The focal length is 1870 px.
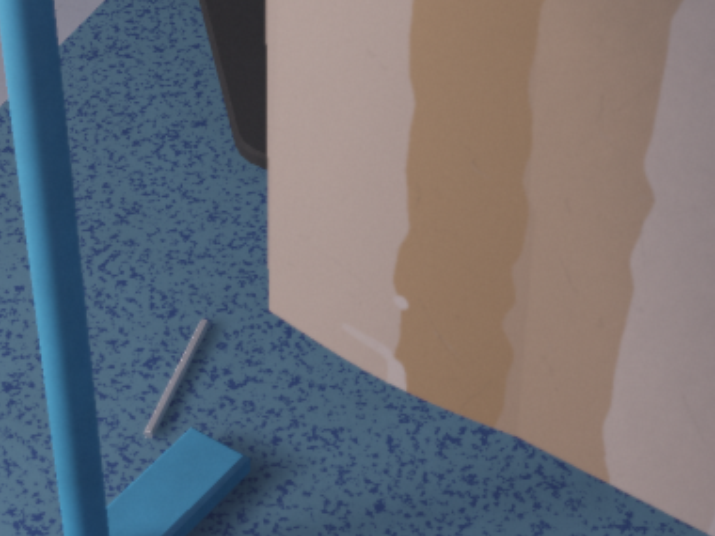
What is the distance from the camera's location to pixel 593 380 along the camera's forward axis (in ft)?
1.543

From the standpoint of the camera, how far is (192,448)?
0.759 m

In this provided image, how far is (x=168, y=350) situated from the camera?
2.683 feet

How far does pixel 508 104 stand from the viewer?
0.436m

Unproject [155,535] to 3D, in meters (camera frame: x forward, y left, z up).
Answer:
(0.724, 0.078, -0.103)

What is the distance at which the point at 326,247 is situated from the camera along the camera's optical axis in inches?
19.73

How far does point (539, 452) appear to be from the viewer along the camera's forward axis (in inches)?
30.57

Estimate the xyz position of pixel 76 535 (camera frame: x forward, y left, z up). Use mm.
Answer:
(690, 103, -98)

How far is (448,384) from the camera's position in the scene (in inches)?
19.71

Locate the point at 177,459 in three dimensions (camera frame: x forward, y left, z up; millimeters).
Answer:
(754, 72, -77)

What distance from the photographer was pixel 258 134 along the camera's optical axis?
0.919 m

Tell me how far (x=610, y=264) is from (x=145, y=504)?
337 mm

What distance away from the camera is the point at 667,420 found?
0.462 metres
